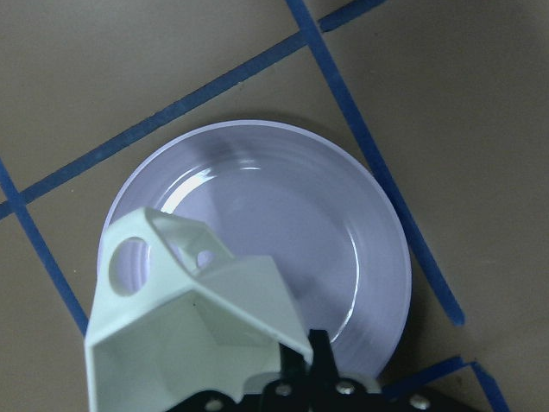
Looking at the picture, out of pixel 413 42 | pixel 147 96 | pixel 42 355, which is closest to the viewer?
pixel 413 42

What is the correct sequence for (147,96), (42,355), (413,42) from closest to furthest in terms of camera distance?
(413,42)
(147,96)
(42,355)

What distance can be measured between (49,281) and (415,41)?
0.989 ft

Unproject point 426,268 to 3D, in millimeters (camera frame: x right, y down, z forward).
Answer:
(101, 41, 263)

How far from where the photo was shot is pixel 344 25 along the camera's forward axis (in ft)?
0.827

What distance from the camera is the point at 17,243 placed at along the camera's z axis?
0.960 feet

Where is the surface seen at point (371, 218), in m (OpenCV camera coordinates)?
(0.061, 0.008, 0.251)

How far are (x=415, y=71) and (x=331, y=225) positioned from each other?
11.1 cm

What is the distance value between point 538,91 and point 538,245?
98mm

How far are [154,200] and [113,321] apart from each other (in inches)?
4.65

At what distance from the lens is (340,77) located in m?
0.256

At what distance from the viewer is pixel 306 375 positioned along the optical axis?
0.124m

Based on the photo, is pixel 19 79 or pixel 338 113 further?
pixel 19 79

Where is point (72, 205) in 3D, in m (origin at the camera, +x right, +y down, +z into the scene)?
(-0.143, -0.001, 0.285)

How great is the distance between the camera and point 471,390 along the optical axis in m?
0.270

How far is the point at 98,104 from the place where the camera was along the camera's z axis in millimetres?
274

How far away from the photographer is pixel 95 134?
0.277 m

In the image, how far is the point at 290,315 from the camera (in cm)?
18.1

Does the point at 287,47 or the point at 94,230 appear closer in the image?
the point at 287,47

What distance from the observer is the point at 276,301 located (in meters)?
0.190

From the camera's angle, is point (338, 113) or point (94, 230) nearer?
point (338, 113)

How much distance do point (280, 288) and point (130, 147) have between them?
0.148 meters

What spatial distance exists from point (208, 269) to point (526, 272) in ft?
0.676
